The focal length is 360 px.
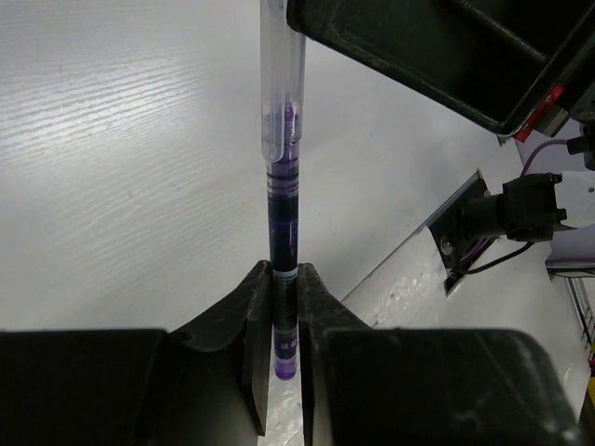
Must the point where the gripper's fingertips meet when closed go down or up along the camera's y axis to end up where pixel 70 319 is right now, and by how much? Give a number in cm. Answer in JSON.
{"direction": "down", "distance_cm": 4.4}

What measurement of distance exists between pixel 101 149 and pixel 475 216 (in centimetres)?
48.8

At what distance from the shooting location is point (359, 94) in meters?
0.46

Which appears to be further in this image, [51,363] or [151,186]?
[151,186]

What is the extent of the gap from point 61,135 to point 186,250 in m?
0.12

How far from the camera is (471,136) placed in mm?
640

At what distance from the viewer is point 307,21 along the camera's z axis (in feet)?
0.28

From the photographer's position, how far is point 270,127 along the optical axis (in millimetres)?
99

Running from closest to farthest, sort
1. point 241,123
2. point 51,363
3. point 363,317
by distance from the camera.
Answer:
point 51,363 → point 241,123 → point 363,317

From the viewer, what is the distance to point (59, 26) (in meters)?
0.26

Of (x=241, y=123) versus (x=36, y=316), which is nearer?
(x=36, y=316)

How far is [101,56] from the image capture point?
0.27 metres

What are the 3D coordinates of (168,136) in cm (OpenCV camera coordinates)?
(-10.7, -7.5, 29.6)

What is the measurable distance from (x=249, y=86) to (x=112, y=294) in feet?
0.73

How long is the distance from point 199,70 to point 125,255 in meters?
0.17

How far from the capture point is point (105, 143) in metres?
0.27

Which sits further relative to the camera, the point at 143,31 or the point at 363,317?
the point at 363,317

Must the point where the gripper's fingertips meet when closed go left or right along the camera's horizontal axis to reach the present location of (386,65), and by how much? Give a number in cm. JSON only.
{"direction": "right", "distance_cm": 3.0}

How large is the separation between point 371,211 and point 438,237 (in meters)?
0.14

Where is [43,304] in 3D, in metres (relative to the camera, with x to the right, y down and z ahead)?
(-0.165, 0.049, 0.231)

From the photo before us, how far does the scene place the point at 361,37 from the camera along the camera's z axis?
94 millimetres

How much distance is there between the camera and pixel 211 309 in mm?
94

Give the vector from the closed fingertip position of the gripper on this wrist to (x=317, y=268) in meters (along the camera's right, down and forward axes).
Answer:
(0.024, 0.025, 0.230)

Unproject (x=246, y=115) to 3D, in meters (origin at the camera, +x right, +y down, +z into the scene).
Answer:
(-0.051, -0.107, 0.346)

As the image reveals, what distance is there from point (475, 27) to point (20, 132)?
0.874ft

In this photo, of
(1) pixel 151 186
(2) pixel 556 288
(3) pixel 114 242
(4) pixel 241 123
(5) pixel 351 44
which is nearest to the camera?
(5) pixel 351 44

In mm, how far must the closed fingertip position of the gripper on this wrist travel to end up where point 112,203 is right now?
177
